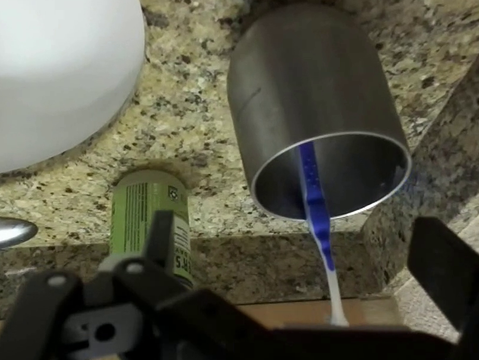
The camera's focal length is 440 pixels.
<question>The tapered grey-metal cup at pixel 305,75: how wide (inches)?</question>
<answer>3.4 inches</answer>
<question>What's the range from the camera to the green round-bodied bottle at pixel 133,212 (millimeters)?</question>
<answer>363 millimeters</answer>
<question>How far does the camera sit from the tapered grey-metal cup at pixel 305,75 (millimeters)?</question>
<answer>227 millimeters</answer>
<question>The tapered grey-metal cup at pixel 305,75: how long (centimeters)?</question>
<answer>13.0 centimeters</answer>
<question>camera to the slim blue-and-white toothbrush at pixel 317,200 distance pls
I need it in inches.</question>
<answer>9.7 inches</answer>
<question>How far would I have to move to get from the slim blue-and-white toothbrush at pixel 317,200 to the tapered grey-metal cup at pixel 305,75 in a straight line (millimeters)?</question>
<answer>70 millimeters</answer>
